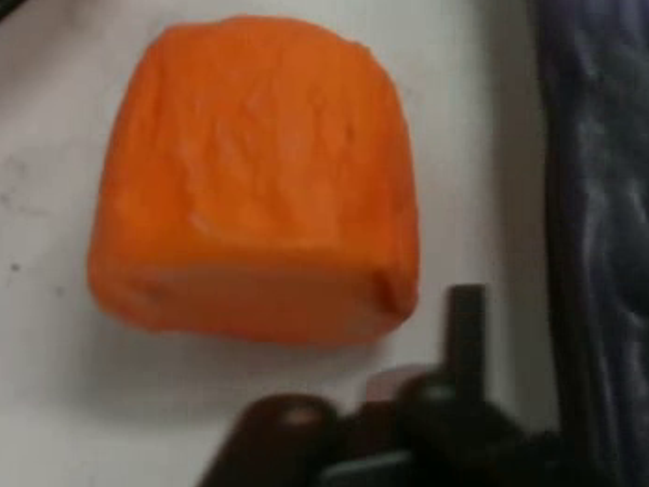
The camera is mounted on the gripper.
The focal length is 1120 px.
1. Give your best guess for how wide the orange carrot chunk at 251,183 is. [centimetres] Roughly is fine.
around 6 centimetres
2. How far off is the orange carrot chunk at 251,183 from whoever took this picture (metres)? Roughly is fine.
around 0.19 metres
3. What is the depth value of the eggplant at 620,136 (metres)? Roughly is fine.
around 0.21 metres
